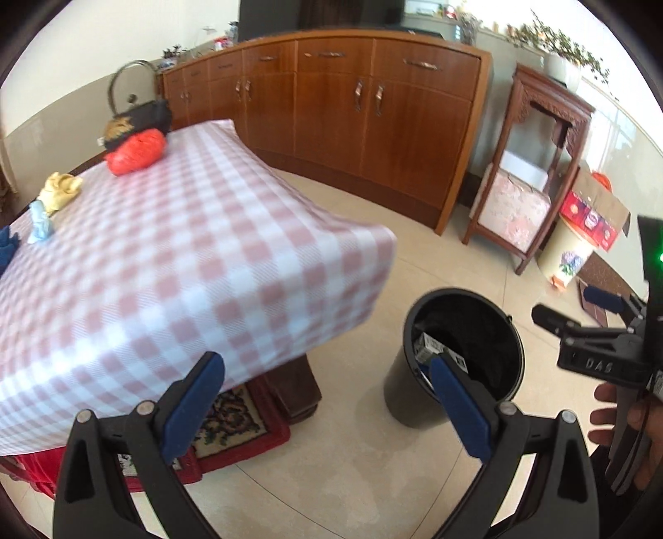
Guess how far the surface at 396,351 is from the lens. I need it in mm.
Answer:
603
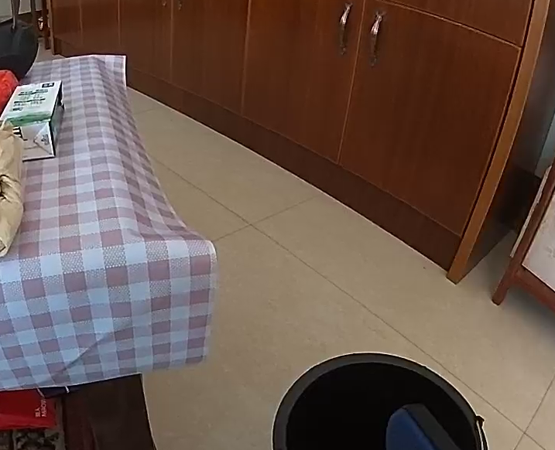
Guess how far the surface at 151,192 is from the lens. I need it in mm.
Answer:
406
